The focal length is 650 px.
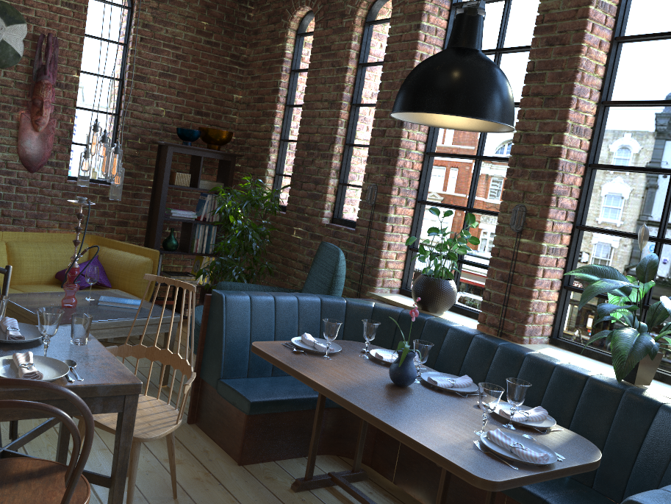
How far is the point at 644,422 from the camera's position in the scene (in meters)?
2.95

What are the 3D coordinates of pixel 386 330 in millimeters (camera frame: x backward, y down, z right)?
(-4050, 484, 309)

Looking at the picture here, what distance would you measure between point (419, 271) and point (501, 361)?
1.26m

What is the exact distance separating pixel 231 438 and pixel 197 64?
378 cm

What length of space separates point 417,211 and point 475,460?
102 inches

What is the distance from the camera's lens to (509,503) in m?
2.98

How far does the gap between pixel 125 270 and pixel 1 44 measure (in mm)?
2008

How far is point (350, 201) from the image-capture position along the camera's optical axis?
5.09 metres

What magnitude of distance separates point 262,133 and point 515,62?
2474 millimetres

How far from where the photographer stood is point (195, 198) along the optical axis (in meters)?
6.16

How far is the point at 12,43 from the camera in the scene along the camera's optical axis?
481 centimetres

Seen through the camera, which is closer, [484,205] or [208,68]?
[484,205]

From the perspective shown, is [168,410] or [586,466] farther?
[168,410]

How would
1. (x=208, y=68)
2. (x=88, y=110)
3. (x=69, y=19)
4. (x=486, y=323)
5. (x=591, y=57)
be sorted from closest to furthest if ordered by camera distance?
(x=591, y=57), (x=486, y=323), (x=69, y=19), (x=88, y=110), (x=208, y=68)

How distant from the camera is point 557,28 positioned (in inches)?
143

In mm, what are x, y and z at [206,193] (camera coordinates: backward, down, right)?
(-5953, -542, -1207)

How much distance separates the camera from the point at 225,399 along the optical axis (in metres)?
3.54

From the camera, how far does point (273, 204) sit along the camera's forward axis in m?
5.03

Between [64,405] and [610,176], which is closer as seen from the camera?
[64,405]

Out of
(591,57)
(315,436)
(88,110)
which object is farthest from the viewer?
(88,110)

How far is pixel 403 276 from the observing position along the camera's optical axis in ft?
15.6

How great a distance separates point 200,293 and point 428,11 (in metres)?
3.35

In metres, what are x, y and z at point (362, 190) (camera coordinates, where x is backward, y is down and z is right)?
(-4.78, -0.45, 0.19)
